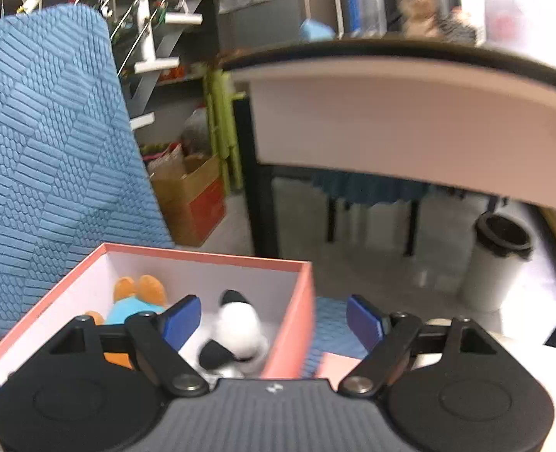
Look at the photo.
The camera is separated from the small bin near (500, 260) by 66 centimeters.
From the camera, the penguin plush near (237, 331) is more distant than pixel (97, 375) by 20 centimeters.
Looking through the camera, the cardboard carton near (195, 202) is about 126 centimeters away.
The camera's distance to pixel (119, 32) comes out to 82 centimeters.
Measured point to point, the penguin plush near (237, 331) and the cardboard carton near (195, 202) are 109 centimeters apart.
Of pixel (193, 64) and pixel (224, 348), the more distant from the viewpoint is pixel (193, 64).
